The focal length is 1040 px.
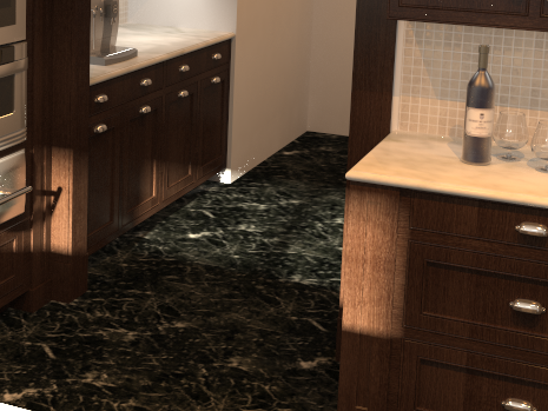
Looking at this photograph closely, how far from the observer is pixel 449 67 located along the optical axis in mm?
3640

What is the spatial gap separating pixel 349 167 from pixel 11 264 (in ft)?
4.56

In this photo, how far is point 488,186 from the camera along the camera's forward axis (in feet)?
10.2

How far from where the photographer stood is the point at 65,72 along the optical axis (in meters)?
4.14

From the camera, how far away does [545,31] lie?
3.22 metres

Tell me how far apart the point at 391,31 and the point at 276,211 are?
2.25 m

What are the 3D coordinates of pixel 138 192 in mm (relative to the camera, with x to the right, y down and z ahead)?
(-663, -62, 5113)

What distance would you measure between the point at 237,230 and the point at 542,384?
245 cm

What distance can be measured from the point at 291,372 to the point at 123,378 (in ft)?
2.02

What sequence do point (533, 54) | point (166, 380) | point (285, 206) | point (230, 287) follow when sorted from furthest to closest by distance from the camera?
point (285, 206) → point (230, 287) → point (166, 380) → point (533, 54)

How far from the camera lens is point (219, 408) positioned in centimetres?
367

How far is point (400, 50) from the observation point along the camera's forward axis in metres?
3.68

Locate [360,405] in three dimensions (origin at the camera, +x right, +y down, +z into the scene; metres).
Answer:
(0.26, 0.61, 3.42)

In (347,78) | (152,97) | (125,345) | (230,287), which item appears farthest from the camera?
(347,78)

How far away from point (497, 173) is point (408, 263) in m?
0.39

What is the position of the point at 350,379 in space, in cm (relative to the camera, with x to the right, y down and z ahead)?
(23, 53, 340)

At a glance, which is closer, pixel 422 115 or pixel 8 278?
pixel 422 115

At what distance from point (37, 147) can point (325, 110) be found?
370 cm

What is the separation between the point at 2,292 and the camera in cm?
409

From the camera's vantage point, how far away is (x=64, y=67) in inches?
163

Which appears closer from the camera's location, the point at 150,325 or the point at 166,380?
the point at 166,380

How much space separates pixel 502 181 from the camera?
125 inches
